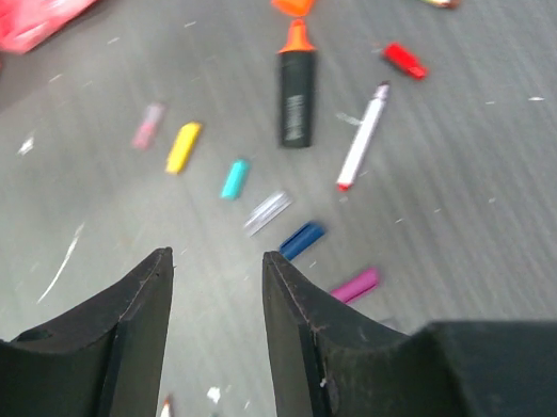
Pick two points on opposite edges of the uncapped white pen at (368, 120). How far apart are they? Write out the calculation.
Real size ≈ 8.6 cm
Endpoints: (341, 190), (384, 83)
Size in pixels = √((384 - 341)² + (190 - 83)²) = 115 px
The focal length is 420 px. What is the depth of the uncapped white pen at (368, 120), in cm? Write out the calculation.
Distance = focal length · real size / size in pixels = 420 · 8.6 / 115 = 31.4 cm
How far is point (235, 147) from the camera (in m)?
0.341
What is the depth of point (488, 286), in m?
0.290
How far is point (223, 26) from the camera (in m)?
0.350
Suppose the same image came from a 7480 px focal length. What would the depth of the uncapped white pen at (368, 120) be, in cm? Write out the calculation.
Distance = focal length · real size / size in pixels = 7480 · 8.6 / 115 = 559.4 cm
